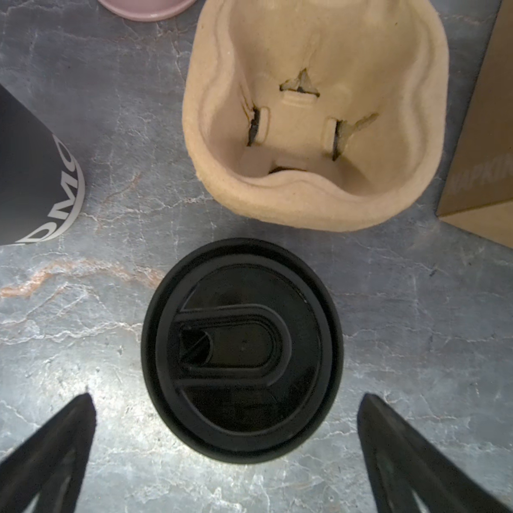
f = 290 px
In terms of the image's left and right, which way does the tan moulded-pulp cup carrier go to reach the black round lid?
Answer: left
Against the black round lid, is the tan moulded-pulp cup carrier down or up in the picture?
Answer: up
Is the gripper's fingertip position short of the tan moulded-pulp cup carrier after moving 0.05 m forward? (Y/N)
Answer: Y
